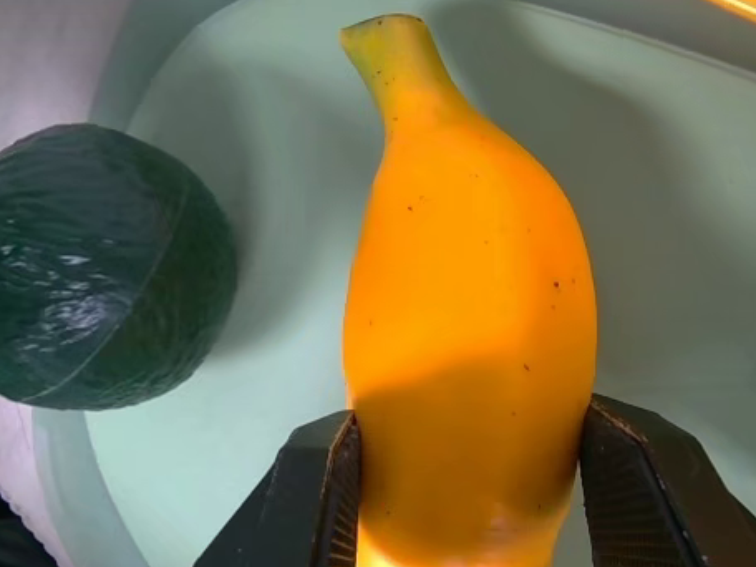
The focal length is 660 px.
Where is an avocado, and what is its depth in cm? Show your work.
Position in the image: (88, 269)
Edge pixels: (86, 125), (86, 408)
Apparent span = 408 − 125 = 283 px
Actual span ≈ 5.4 cm
Depth = focal length × actual span ÷ apparent span = 660 × 5.4 ÷ 283 = 12.6 cm
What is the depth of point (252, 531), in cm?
6.8
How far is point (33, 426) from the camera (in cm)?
19.4
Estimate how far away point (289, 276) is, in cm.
13.7
